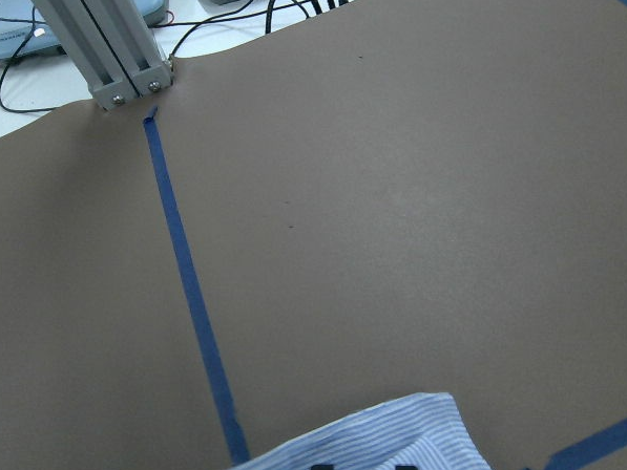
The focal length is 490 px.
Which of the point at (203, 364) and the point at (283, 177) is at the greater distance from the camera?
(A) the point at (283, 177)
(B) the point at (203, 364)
(A)
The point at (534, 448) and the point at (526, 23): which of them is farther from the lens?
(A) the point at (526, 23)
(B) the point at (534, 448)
(A)
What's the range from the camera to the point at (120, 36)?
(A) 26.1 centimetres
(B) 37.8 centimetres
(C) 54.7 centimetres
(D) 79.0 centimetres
(B)
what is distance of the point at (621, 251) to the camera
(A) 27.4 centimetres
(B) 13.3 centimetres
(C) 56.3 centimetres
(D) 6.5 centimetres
(A)
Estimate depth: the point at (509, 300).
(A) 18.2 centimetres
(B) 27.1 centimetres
(B)
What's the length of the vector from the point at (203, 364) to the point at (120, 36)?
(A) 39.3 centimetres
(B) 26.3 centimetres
(B)
